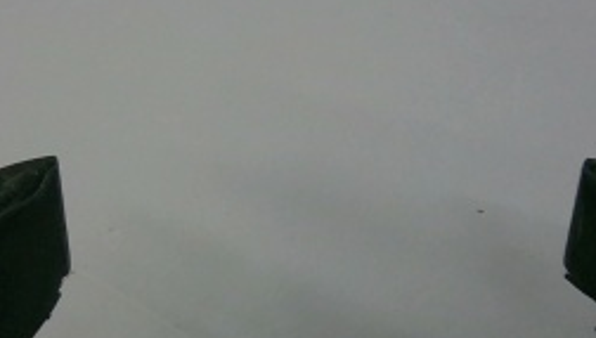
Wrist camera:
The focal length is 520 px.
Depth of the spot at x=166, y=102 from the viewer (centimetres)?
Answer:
Approx. 19.4 cm.
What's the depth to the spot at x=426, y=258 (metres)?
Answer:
Approx. 0.141 m.
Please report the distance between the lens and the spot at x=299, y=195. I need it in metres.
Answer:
Approx. 0.160 m.
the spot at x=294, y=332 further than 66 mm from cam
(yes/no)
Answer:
Yes.
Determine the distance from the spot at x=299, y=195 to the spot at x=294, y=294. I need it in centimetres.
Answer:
Approx. 3.2 cm.
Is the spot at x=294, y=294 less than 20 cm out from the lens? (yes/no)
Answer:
Yes.
